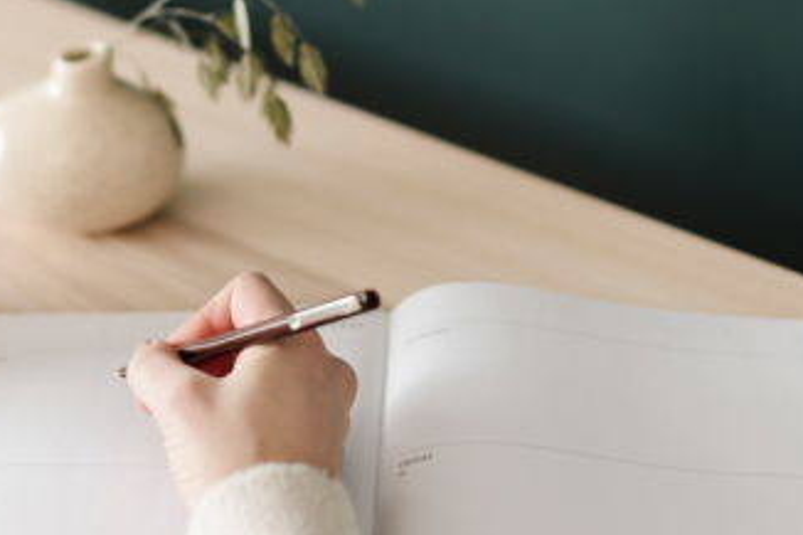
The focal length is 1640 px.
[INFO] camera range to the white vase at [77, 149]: 829 mm.
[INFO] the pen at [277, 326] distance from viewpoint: 686 mm.
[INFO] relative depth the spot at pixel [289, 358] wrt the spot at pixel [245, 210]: -201 mm.
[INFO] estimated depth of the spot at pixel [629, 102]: 1004 mm.
